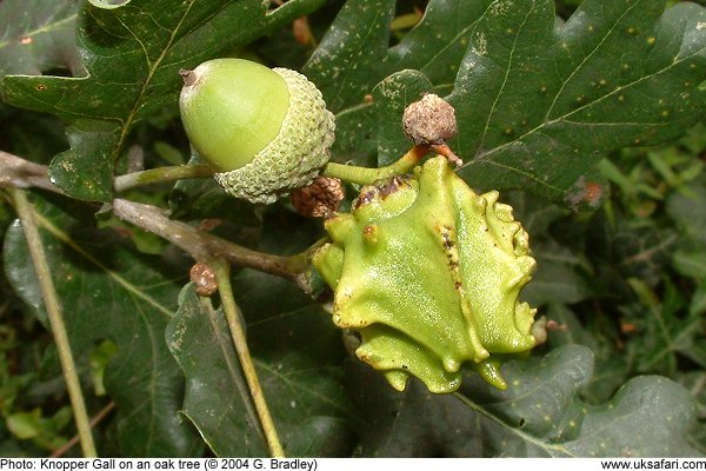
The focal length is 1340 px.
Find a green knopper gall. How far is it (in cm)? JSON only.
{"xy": [430, 278], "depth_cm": 14.6}
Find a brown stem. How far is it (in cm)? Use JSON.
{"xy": [207, 241], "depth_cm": 17.6}
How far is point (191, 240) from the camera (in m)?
0.18
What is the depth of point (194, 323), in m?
0.17
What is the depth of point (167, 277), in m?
0.20
